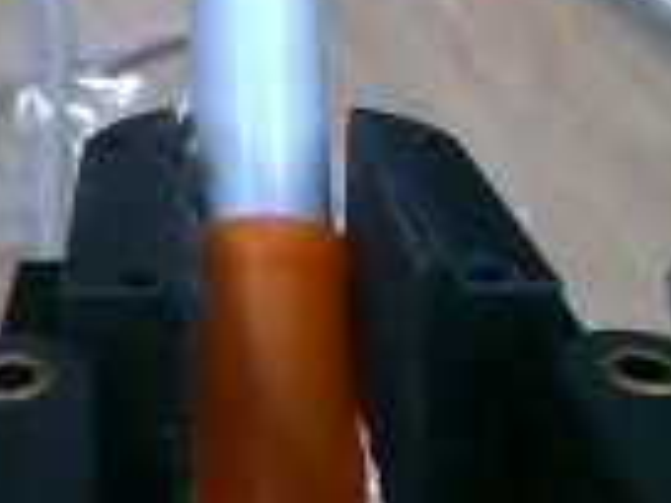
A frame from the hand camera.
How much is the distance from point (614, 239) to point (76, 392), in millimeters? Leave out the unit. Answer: 371
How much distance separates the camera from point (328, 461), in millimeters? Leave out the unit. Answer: 90
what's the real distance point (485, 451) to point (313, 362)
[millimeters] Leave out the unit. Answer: 19
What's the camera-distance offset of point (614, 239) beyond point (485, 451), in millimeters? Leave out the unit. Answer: 339
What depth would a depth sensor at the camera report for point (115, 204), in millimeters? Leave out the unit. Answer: 82
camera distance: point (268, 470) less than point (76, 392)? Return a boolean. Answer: false
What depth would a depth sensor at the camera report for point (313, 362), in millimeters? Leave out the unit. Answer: 92
